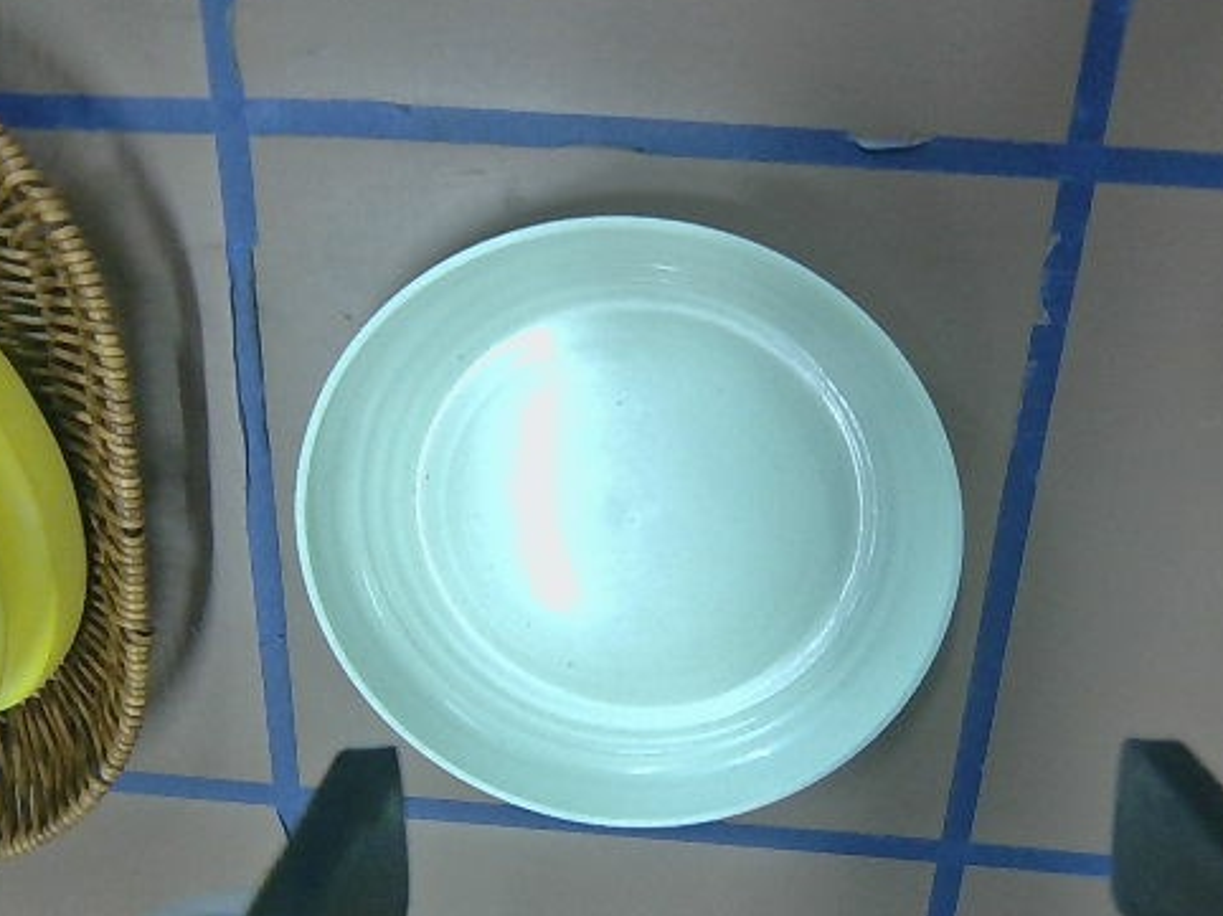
Measure the width of the plate at column 633, row 501 from the image. (Unit: centimeters) 19.5 cm
The plate at column 633, row 501 is how far from the camera? (Unit: centimeters) 36.4 cm
